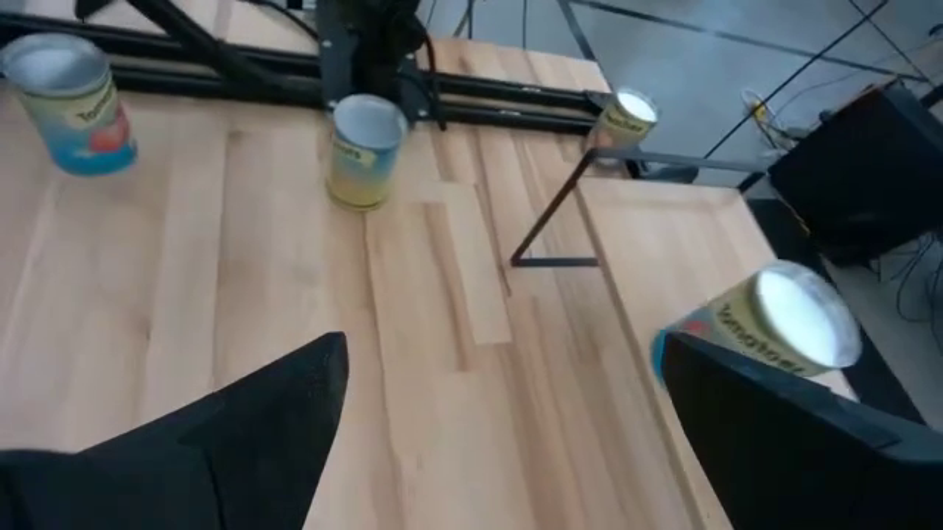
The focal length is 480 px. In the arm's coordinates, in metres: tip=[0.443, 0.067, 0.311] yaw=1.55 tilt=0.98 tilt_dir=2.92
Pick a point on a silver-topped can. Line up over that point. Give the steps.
Silver-topped can: at (781, 318)
Going straight down, the gripper lands at: (361, 519)
Error right in the picture ≈ 0.195 m
Error up in the picture ≈ 0.081 m
Picture right, in the arm's axes = (cos(yaw), sin(yaw)) = (cos(1.55), sin(1.55)) = (0.021, 1.000)
Picture up, in the arm's axes = (-sin(yaw), cos(yaw)) = (-1.000, 0.021)
Move = error right × picture right + error up × picture up = 0.195 × (0.021, 1.000) + 0.081 × (-1.000, 0.021) = (-0.077, 0.197) m
Goal = tip + move = (0.443, 0.067) + (-0.077, 0.197) = (0.366, 0.264) m
Length of the move = √((-0.077)² + 0.197²) = 0.212 m
Lined up already (within 0.02 m)? 0.212 ≥ 0.02, so no
